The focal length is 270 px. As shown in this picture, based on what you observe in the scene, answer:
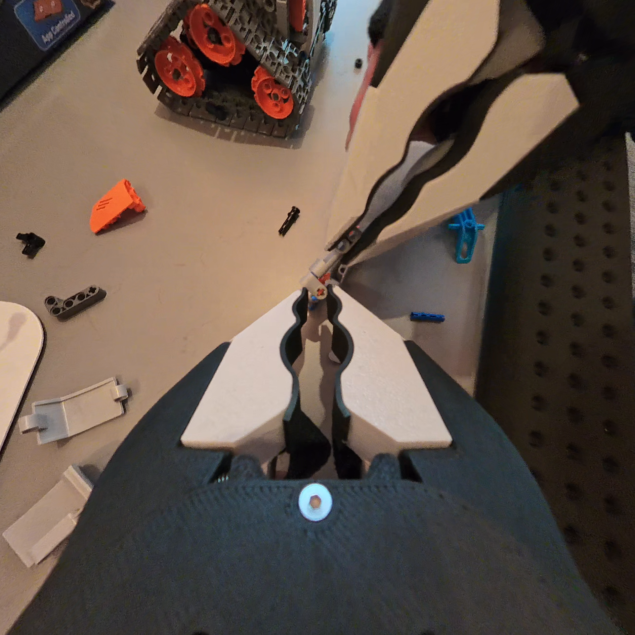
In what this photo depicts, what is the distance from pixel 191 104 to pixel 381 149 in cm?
21.9

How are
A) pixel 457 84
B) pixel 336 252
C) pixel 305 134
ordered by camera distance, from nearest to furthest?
pixel 457 84 < pixel 336 252 < pixel 305 134

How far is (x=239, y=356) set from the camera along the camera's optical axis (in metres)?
0.088

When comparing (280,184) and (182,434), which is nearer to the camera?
(182,434)

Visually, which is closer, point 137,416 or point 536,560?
point 536,560

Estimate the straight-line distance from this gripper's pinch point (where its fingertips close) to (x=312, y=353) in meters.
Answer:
0.052

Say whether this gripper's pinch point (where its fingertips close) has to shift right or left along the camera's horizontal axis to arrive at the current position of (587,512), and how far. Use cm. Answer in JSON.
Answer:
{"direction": "right", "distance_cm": 15.1}

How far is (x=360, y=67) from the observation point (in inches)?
10.35

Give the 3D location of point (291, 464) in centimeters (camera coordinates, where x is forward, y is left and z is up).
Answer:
(16.4, 1.6, -9.0)

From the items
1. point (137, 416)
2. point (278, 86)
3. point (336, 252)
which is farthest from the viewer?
point (278, 86)

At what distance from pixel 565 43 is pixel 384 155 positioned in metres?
0.065

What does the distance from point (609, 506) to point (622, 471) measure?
0.074ft

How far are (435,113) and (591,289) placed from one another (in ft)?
0.565

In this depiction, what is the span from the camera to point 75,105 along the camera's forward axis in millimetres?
225

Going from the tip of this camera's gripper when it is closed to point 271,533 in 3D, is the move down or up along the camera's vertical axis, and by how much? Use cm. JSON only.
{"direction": "down", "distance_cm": 5.2}

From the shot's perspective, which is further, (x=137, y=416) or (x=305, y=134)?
(x=305, y=134)

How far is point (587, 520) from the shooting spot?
0.148m

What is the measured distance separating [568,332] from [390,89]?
19.0 cm

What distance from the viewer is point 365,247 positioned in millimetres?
127

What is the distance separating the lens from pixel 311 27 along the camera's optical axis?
18.1cm

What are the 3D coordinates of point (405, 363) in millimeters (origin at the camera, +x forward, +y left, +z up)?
(85, -28, -15)

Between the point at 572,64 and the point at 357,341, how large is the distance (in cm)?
12.1

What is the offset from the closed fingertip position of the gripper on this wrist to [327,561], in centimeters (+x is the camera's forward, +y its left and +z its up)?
(-10.9, -0.1, -5.4)

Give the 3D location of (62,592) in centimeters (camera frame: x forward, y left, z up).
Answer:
(4.2, 4.0, -4.4)

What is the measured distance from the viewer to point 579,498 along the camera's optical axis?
0.495ft

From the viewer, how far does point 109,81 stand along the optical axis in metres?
0.235

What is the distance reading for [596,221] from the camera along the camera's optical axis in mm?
207
